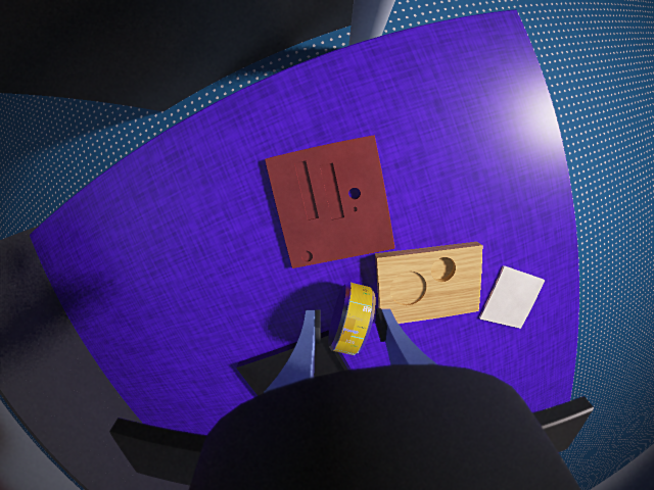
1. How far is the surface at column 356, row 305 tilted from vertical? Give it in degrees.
approximately 40 degrees
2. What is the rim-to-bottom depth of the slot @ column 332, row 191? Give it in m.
approximately 0.003 m
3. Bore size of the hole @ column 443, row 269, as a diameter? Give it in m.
approximately 0.033 m
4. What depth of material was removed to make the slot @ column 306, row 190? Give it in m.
approximately 0.004 m
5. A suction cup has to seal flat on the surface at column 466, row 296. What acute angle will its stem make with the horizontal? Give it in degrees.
approximately 90 degrees
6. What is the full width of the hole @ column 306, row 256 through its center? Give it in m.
approximately 0.014 m
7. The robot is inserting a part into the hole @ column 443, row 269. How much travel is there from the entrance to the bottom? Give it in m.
approximately 0.010 m
